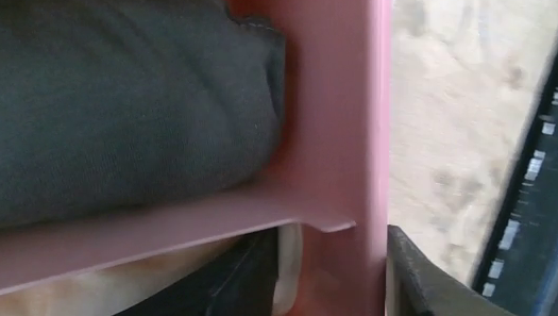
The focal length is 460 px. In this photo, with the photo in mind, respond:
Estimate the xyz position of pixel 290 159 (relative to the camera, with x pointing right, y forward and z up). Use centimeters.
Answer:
(0.4, 14.6, 0.0)

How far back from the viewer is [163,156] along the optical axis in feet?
0.365

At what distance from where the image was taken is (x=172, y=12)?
11.0 centimetres

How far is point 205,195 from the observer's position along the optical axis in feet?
0.448

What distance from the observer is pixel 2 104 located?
0.310ft

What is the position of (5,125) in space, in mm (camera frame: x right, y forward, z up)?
(-51, 95, 6)

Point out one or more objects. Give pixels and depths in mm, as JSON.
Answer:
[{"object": "dark grey roll", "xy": [77, 101], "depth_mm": 100}]

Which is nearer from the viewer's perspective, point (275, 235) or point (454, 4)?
point (275, 235)

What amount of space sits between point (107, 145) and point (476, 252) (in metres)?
0.228

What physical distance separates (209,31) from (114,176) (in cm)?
4.0

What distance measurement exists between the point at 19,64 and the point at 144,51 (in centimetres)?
2.3

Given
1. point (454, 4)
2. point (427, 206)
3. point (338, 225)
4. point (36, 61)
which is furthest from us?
point (427, 206)

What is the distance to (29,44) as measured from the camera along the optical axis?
98mm

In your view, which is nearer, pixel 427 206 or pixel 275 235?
pixel 275 235

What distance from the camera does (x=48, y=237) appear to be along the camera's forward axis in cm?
11.8

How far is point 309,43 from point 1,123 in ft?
0.243

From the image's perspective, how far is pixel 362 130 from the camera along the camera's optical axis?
11.8 cm

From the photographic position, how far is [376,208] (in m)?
0.120
